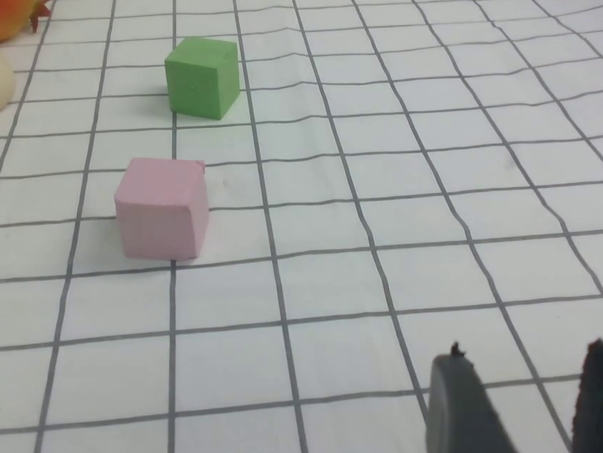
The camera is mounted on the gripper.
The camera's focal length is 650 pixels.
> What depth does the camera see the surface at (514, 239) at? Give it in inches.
12.3 inches
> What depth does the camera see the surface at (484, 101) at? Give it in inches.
15.9 inches
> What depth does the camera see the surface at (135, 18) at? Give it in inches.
19.5 inches
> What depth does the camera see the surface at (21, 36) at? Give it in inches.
18.7 inches
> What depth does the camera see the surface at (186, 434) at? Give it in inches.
9.5 inches
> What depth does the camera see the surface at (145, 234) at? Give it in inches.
11.6 inches
